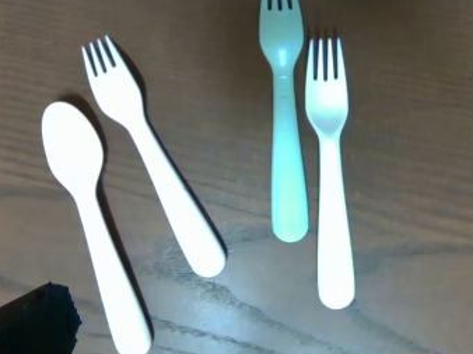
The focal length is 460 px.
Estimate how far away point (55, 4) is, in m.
0.275
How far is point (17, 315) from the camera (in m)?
0.077
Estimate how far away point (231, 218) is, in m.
0.279
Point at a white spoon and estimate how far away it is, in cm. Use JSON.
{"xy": [72, 142], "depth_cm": 27.1}
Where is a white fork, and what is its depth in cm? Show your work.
Pixel: (326, 73)
Opposite edges: (325, 61), (334, 308)
Span in pixels = √((334 − 325)² + (308 − 61)²) = 247 px
Real span ≈ 15.1 cm
Depth = focal length × real span ÷ span in pixels = 460 × 15.1 ÷ 247 = 28.1 cm
